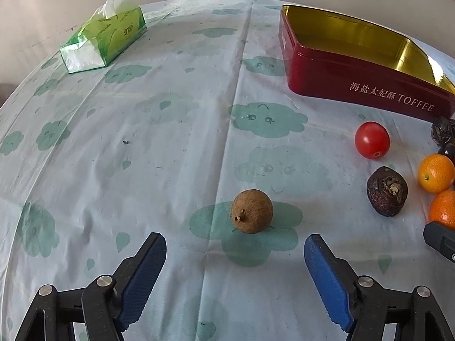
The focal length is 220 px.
Q1. If this photo were printed on thin paper and held up to a light, would the green tissue pack look to the right or left of the small brown fruit at <252, 211> when seen from the front?
A1. Left

Q2. With image x growing to the right, if the target is the green tissue pack and the gripper is at the small brown fruit at <252, 211>, is the error (target x minus gripper x) positive or negative?
A2. Negative

Q3. In standard image coordinates, where y grows downward, which of the green tissue pack or the small brown fruit at <252, 211> has the smaller y value?
A3. The green tissue pack

Q4. Which side of the photo, bottom or top, should a crop start from so that the green tissue pack disappears before the small brown fruit at <252, 211>?
A4. Top

